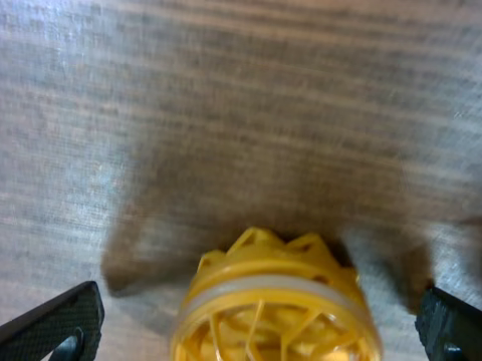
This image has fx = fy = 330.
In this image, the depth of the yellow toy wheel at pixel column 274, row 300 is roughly 7 cm.
